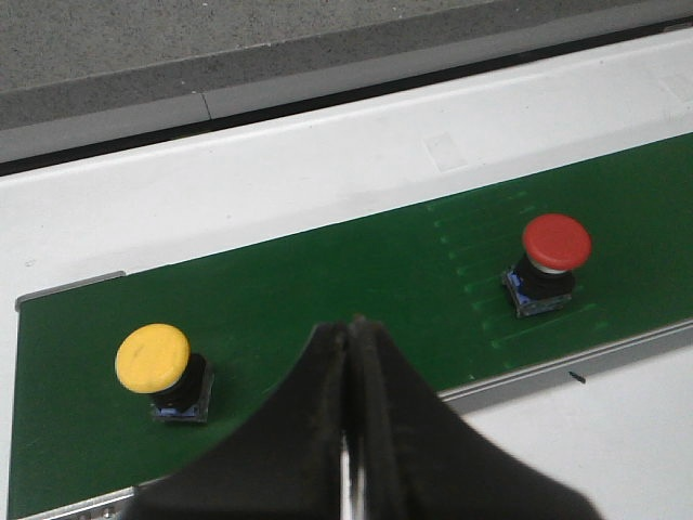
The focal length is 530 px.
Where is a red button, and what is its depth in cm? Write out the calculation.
Pixel: (551, 261)
Edge pixels: (523, 242), (591, 242)
Size in pixels = 591 - 523 = 68 px
Actual size ≈ 3.9 cm
Distance = focal length · actual size / size in pixels = 530 · 3.9 / 68 = 30.4 cm
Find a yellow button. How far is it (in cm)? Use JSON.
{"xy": [158, 369], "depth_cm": 28.7}
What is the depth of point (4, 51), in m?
0.501
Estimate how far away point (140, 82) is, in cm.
49.6
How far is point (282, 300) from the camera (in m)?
0.378
